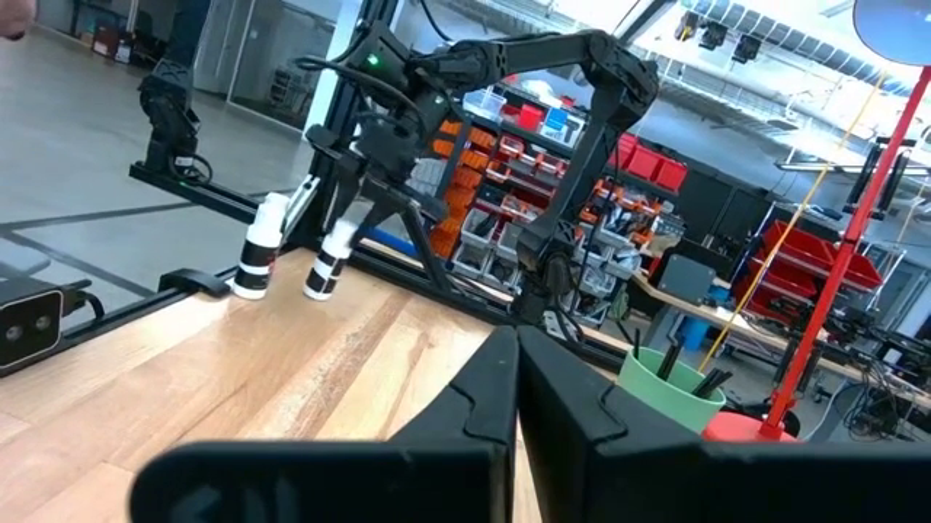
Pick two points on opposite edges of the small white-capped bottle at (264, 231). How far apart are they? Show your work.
True size ~ 11.5 cm
Edges: (246, 298), (276, 193)
Apparent size = sqrt((276 - 246)**2 + (298 - 193)**2) = 109 px
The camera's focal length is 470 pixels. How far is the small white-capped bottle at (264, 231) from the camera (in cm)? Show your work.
Depth = focal length * true size / apparent size = 470 * 11.5 / 109 = 49.6 cm
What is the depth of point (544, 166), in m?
2.241
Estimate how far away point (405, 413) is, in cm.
41.4
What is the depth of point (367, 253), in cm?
73.4
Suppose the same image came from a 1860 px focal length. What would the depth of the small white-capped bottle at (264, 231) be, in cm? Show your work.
Depth = focal length * true size / apparent size = 1860 * 11.5 / 109 = 196.2 cm
